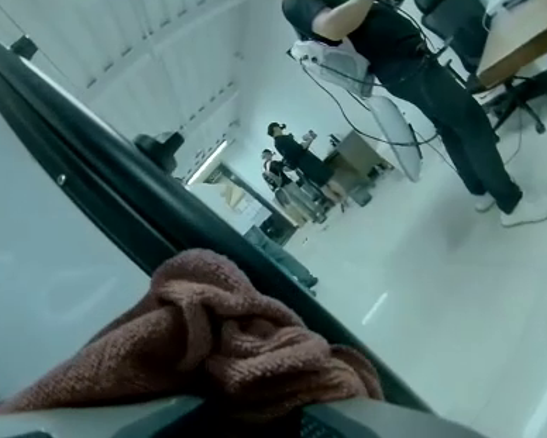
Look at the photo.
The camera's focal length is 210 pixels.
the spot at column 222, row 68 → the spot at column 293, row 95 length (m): 1.2
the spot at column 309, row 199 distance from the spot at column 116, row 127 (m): 3.2
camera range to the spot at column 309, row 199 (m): 4.0
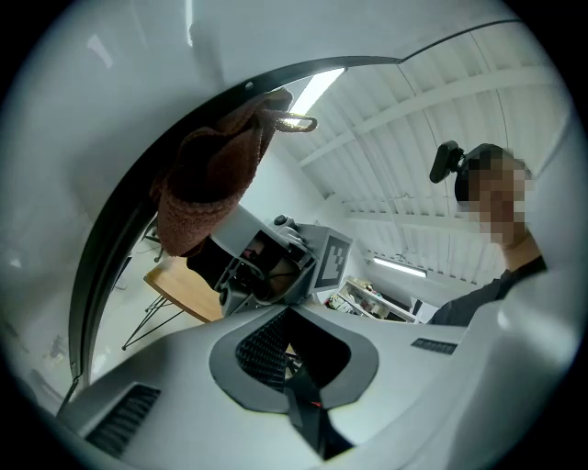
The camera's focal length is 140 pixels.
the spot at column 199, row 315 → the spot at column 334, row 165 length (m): 2.5
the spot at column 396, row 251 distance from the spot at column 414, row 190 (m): 1.8
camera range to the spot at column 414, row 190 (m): 1.4
